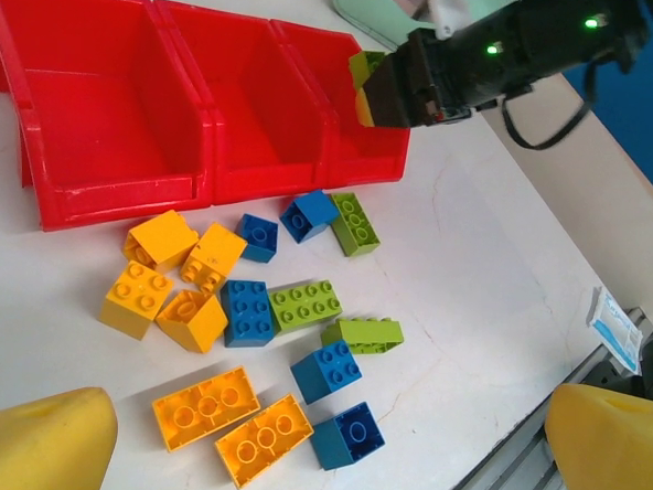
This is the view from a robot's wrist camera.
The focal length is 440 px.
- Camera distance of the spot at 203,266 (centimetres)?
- Approximately 31.3 cm.
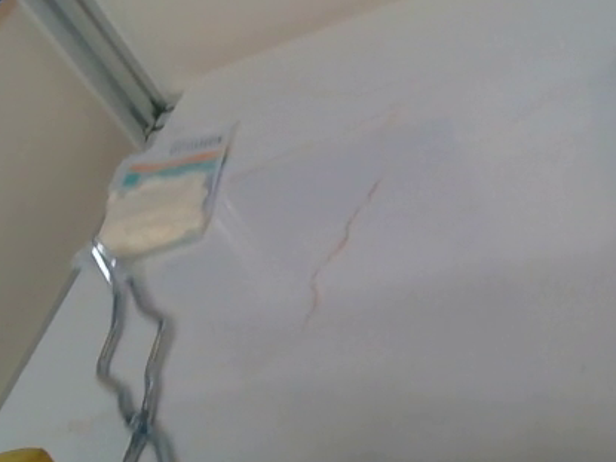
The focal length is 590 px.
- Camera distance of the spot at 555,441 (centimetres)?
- Approximately 17.2 cm.
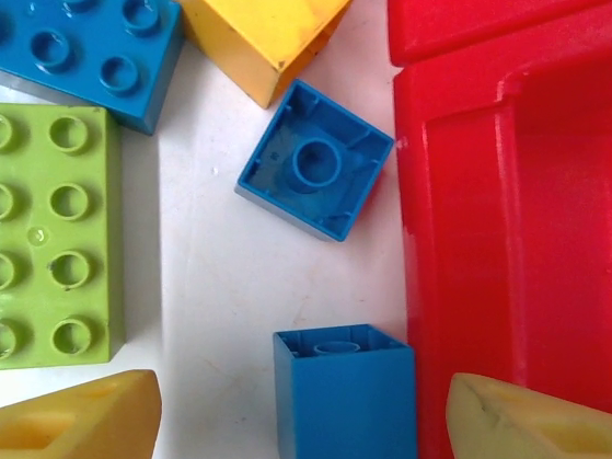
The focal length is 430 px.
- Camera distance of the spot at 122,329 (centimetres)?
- Approximately 11.9 cm.
